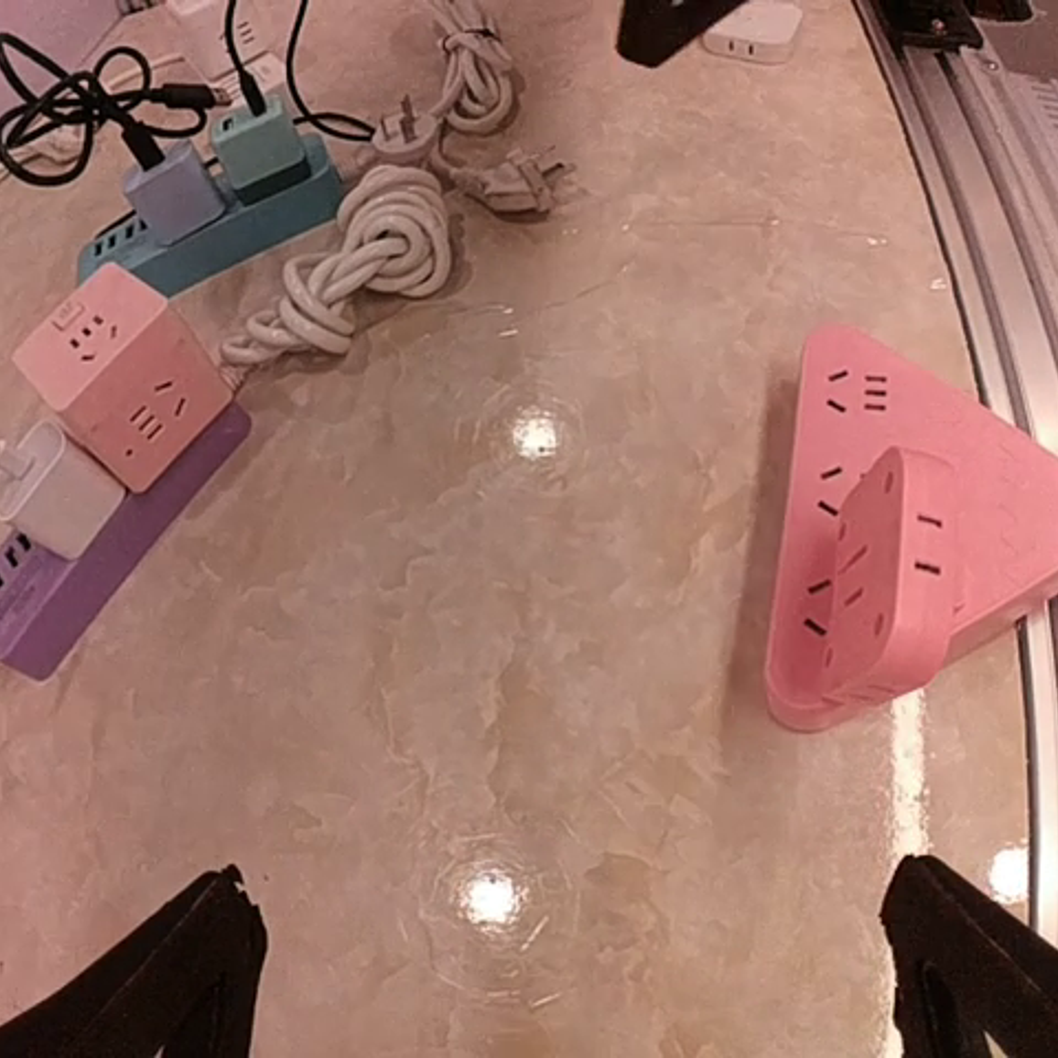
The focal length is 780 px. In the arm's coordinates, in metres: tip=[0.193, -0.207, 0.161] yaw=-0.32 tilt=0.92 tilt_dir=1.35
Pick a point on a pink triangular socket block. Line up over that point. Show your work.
Pink triangular socket block: pixel (1001, 497)
Going straight down, the gripper lands at: (632, 898)
Error right in the picture ~ 0.131 m
Error up in the picture ~ 0.112 m
Picture right, in the arm's axes = (cos(yaw), sin(yaw)) = (cos(-0.32), sin(-0.32)) = (0.949, -0.315)
Picture up, in the arm's axes = (-sin(yaw), cos(yaw)) = (0.315, 0.949)
Move = error right * picture right + error up * picture up = 0.131 * (0.949, -0.315) + 0.112 * (0.315, 0.949) = (0.160, 0.065) m
Goal = tip + move = (0.193, -0.207) + (0.160, 0.065) = (0.353, -0.142) m
Length of the move = sqrt(0.160**2 + 0.065**2) = 0.173 m
Lined up before the move (within 0.02 m)? 0.173 >= 0.02, so no
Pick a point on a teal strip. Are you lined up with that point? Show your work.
Teal strip: pixel (236, 210)
Going straight down, the gripper lands at: (632, 898)
Error right in the picture ~ -0.183 m
Error up in the picture ~ 0.317 m
Picture right, in the arm's axes = (cos(yaw), sin(yaw)) = (cos(-0.32), sin(-0.32)) = (0.949, -0.315)
Picture up, in the arm's axes = (-sin(yaw), cos(yaw)) = (0.315, 0.949)
Move = error right * picture right + error up * picture up = -0.183 * (0.949, -0.315) + 0.317 * (0.315, 0.949) = (-0.074, 0.358) m
Goal = tip + move = (0.193, -0.207) + (-0.074, 0.358) = (0.119, 0.151) m
Length of the move = sqrt((-0.074)**2 + 0.358**2) = 0.366 m
Lined up (within 0.02 m)? 0.366 >= 0.02, so no
